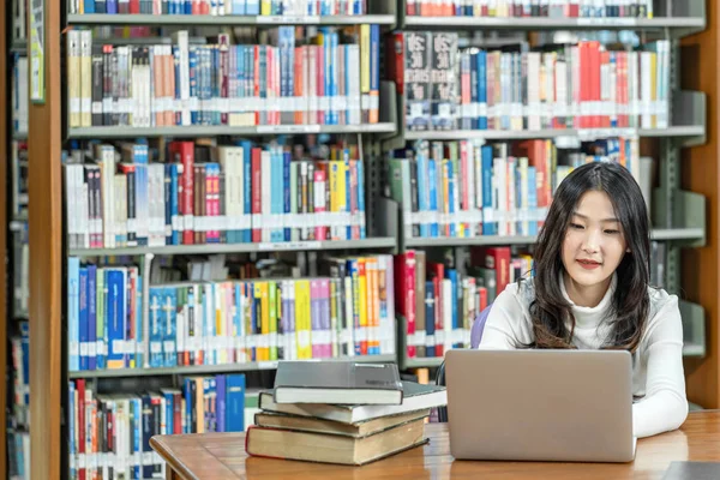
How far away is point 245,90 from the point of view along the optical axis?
5.39 metres

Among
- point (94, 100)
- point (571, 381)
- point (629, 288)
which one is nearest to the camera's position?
point (571, 381)

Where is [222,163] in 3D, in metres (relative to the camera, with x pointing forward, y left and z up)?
(5.43, 0.43, 0.24)

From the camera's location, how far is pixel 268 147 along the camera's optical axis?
18.6 feet

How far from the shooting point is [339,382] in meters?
3.00

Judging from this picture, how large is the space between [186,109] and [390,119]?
26.5 inches

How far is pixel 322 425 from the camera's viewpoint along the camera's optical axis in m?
2.94

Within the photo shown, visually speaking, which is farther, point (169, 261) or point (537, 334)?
point (169, 261)

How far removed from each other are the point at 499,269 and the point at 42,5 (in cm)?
171

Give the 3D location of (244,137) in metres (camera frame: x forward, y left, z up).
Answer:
(5.83, 0.39, 0.35)

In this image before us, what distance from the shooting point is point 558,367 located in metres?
2.82

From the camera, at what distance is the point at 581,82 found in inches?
224

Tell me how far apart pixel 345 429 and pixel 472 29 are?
10.3ft

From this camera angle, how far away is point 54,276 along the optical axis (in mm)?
5173

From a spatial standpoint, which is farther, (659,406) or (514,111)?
(514,111)

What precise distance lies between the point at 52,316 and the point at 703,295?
2233 millimetres

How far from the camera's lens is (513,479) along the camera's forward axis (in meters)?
2.79

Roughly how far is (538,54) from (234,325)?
134 cm

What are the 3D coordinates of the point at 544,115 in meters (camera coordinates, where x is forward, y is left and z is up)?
(5.65, -0.61, 0.41)

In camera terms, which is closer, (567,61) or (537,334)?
(537,334)

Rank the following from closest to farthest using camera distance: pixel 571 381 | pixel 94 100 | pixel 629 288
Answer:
pixel 571 381 < pixel 629 288 < pixel 94 100

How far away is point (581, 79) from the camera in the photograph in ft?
18.7

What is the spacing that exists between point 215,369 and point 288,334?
10.2 inches
